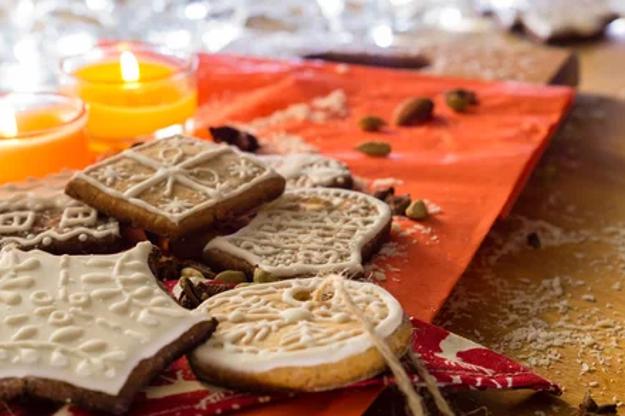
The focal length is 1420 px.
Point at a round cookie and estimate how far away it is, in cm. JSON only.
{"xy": [299, 335], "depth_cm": 39.2}
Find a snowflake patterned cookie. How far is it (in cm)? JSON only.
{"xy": [63, 327], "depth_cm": 39.0}
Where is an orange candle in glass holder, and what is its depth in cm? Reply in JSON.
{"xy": [12, 139], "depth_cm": 52.0}
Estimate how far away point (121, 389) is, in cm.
37.4
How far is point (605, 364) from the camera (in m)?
0.439
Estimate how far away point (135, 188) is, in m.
0.474
